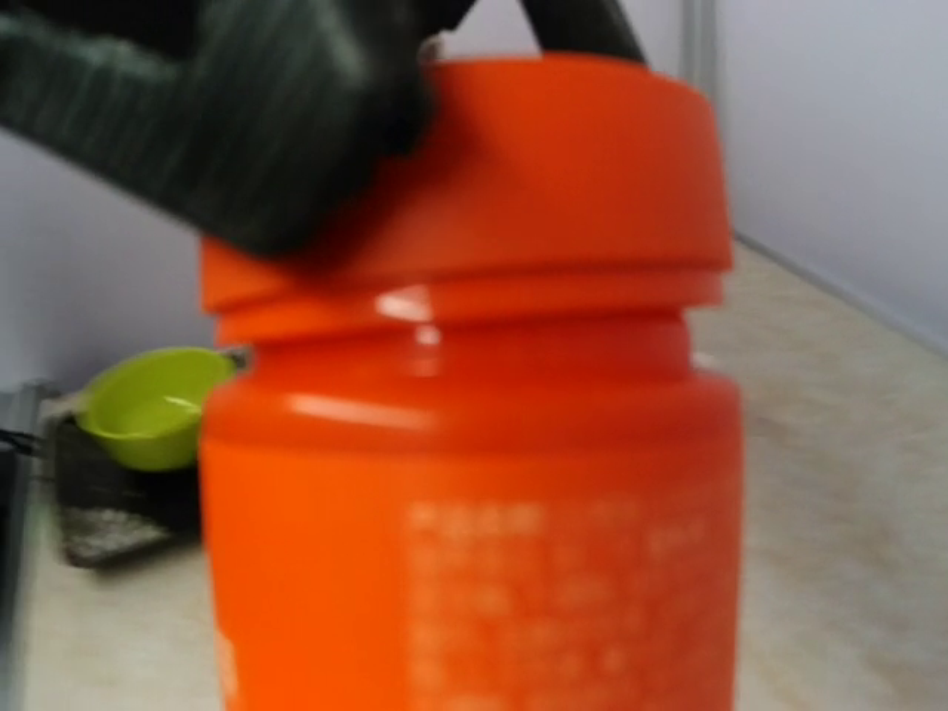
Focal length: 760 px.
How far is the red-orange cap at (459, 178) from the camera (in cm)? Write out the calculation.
True size ≈ 1.5 cm
Edge pixels: (450, 62), (467, 275)
Size in the image = √((467 − 450)² + (275 − 62)²) = 214 px
Depth = focal length × true size ÷ size in the image = 760 × 1.5 ÷ 214 = 5.3 cm
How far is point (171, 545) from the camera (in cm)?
46.5
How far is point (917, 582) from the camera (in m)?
0.377
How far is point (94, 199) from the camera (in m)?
0.614
